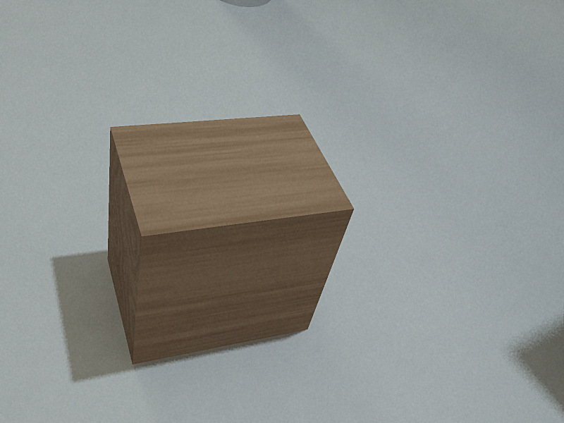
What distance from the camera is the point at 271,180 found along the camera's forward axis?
8.08 inches

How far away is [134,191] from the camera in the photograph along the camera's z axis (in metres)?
0.19

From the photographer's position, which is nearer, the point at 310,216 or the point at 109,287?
the point at 310,216

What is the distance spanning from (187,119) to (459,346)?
0.535ft

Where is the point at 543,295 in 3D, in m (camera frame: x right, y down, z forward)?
(0.112, 0.036, 0.285)

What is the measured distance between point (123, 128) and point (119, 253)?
4.2 cm

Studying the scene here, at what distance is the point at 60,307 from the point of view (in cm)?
23.4

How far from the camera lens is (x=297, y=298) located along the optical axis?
23.0 cm

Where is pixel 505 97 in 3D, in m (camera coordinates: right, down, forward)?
(0.133, -0.068, 0.395)

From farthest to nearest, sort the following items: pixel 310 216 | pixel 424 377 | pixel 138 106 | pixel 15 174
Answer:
pixel 138 106, pixel 15 174, pixel 424 377, pixel 310 216

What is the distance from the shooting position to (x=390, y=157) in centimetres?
33.2

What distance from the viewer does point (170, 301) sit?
20.5 cm

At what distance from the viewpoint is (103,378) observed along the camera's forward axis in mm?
218

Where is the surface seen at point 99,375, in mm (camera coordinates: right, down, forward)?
(-60, 54, 219)

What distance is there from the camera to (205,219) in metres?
0.19

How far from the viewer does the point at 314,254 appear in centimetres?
21.4

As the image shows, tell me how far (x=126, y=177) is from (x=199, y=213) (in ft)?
0.08

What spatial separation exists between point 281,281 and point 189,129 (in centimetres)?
5.8

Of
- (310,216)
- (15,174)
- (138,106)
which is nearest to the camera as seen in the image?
(310,216)

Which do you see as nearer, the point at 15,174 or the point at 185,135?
the point at 185,135

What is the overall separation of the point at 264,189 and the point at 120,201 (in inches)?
1.76

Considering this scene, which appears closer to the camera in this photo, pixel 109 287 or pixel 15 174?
pixel 109 287

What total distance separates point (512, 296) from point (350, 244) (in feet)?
0.23
